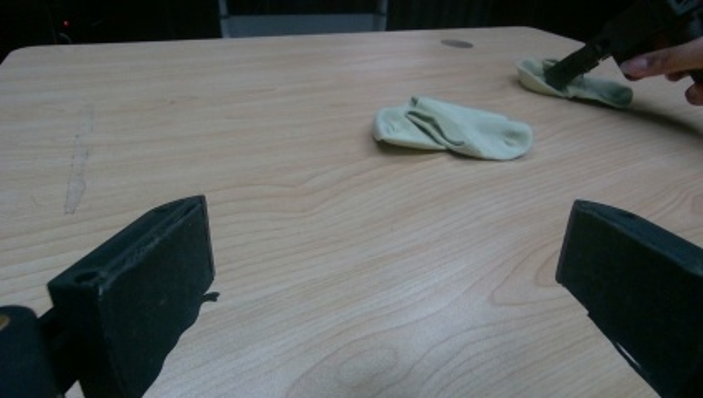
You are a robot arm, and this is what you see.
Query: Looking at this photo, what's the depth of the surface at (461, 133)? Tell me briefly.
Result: From the lens, the surface at (461, 133) is about 27.7 centimeters away.
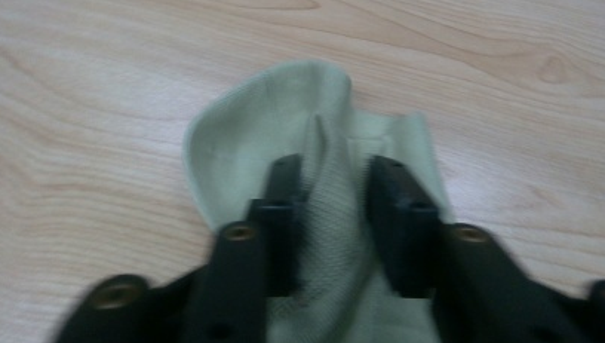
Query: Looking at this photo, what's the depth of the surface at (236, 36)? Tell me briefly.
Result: From the lens, the surface at (236, 36) is about 13.7 centimeters away.
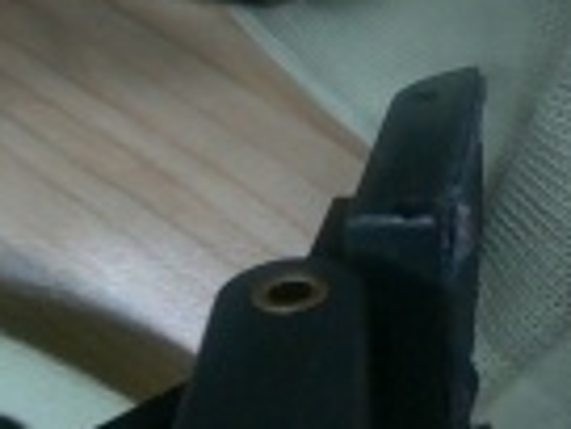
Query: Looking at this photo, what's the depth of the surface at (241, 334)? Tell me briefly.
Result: From the lens, the surface at (241, 334) is about 6.6 centimeters away.
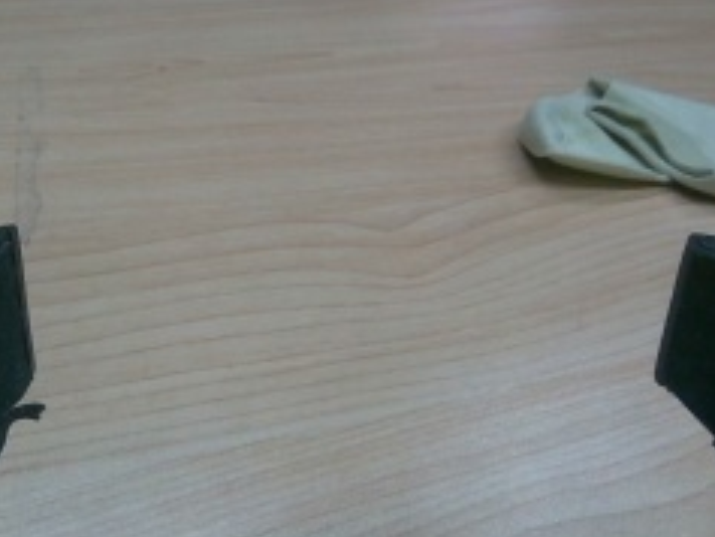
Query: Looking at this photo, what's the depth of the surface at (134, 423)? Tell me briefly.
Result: From the lens, the surface at (134, 423) is about 15.3 centimeters away.
